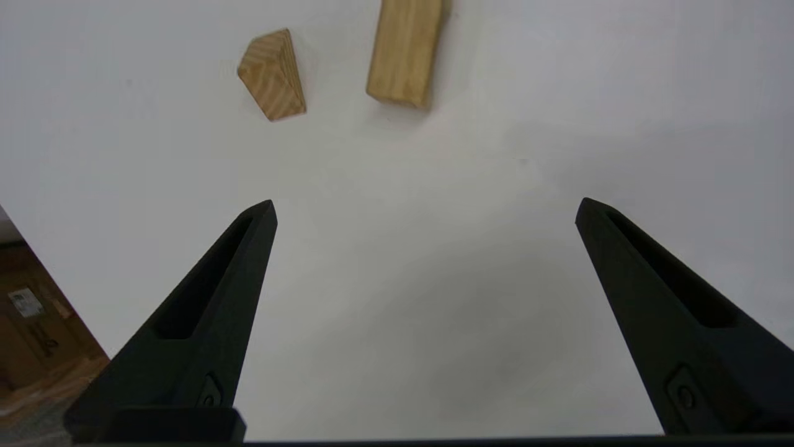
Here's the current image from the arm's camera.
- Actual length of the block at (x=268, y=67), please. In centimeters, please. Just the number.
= 4.6
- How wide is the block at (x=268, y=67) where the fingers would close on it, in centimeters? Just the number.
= 3.0
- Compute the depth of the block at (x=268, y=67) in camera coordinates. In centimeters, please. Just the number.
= 21.0
